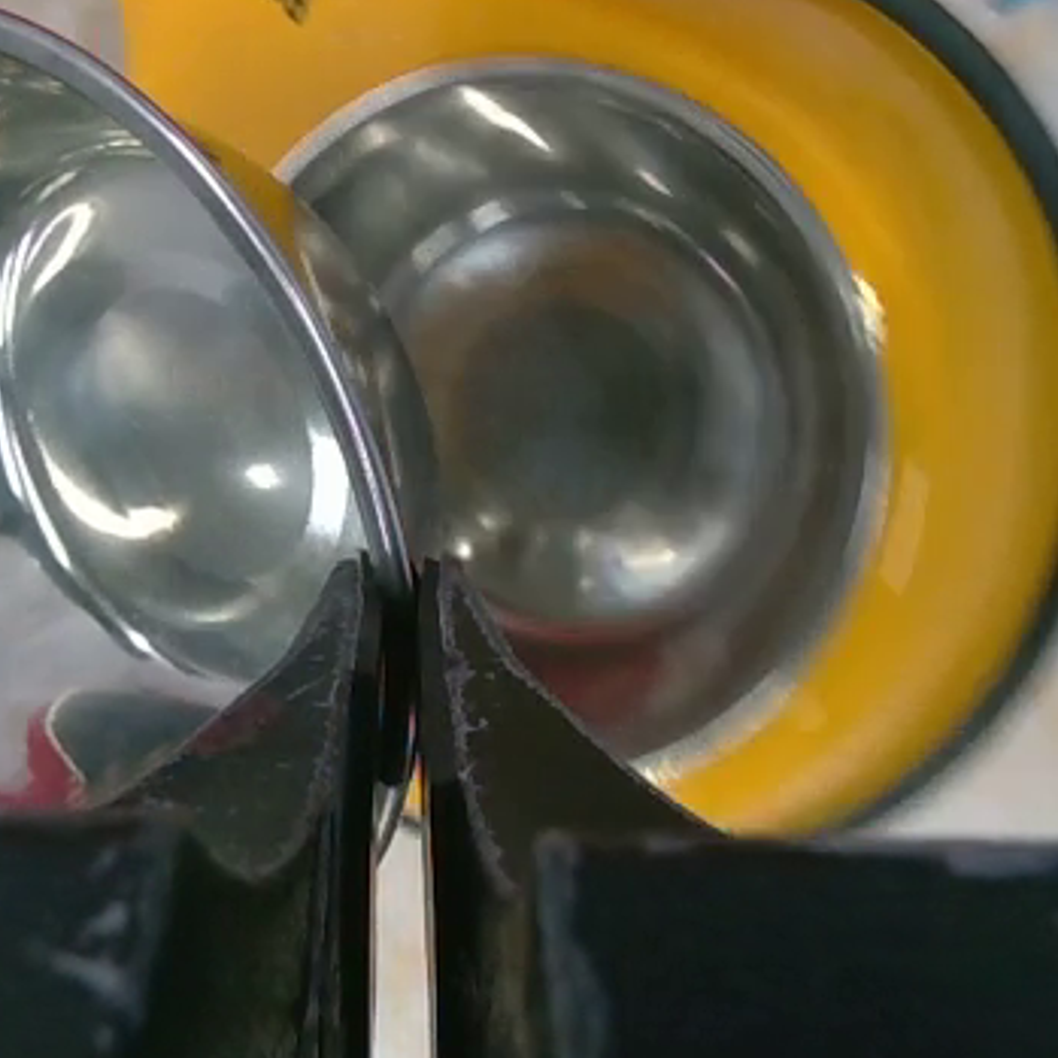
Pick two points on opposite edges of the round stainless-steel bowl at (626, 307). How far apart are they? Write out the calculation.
Real size ≈ 12.6 cm
Opposite edges: (498, 63), (766, 703)
Size in the image = √((766 − 498)² + (703 − 63)²) = 694 px
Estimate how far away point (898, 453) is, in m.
0.197
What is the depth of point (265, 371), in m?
0.191
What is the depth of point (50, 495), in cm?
21.5
